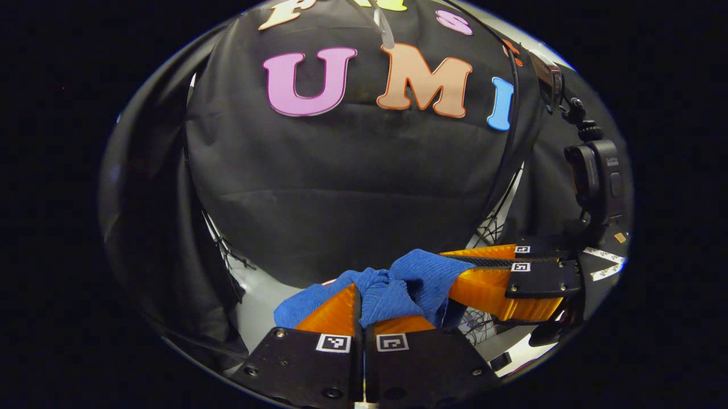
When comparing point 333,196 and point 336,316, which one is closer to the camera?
point 336,316

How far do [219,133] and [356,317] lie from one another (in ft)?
2.325

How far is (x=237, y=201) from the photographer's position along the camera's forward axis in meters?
0.585

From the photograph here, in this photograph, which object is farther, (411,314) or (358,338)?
(411,314)

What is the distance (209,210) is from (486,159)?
1.150 meters

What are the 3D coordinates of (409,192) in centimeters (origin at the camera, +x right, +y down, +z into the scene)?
(16.2, -5.7, 62.3)

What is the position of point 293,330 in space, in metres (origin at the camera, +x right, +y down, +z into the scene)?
(-0.033, 0.066, 0.062)

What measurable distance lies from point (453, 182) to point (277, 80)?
2.324 ft

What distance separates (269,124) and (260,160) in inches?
5.49

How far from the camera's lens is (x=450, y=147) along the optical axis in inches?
20.93

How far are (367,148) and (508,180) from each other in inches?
21.92

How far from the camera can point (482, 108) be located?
0.435 m

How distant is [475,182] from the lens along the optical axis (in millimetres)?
571

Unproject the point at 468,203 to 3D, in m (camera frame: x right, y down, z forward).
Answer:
(0.407, -0.016, 0.617)

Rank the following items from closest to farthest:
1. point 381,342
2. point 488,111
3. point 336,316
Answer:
point 381,342 → point 336,316 → point 488,111

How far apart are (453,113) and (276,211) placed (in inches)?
29.05

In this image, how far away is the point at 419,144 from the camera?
52.9 centimetres

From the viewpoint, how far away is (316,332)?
0.227ft

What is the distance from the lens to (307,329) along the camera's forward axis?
7.1 cm

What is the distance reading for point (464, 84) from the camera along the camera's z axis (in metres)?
0.399

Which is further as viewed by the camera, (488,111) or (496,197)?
(496,197)

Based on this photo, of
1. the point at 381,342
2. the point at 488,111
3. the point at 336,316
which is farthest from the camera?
the point at 488,111

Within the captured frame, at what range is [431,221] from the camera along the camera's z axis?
2.225ft
